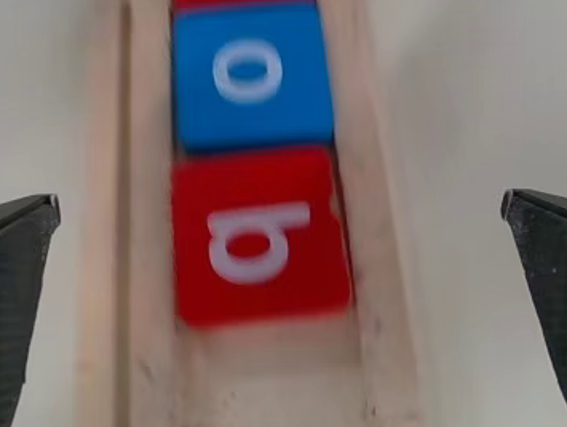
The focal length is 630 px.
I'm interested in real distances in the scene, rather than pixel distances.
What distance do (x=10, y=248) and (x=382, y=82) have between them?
8.4 cm

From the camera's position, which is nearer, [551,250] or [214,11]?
[551,250]

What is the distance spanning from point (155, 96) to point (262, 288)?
4.9 centimetres

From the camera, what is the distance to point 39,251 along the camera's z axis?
0.305 ft

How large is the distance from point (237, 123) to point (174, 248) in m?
0.027

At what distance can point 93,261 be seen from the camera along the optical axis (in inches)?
4.79

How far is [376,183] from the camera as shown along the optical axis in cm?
12.5

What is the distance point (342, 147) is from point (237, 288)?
0.119 ft

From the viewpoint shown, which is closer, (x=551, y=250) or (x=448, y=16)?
(x=551, y=250)

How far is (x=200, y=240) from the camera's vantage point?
11.3 cm

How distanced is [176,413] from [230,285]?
0.082 feet

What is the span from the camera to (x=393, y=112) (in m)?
0.132

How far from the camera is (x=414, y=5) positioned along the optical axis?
0.141 metres

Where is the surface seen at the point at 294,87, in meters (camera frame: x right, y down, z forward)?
(0.002, -0.025, 0.124)

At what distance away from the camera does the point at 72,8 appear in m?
0.143

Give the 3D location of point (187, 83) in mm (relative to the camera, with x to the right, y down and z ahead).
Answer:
(-19, -26, 126)

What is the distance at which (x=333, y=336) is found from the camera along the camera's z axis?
0.393ft

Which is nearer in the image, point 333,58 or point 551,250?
point 551,250

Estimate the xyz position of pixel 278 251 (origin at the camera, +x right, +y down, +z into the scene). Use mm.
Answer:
(-1, 7, 112)

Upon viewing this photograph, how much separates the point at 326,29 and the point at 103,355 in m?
0.080

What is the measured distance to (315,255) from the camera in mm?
112
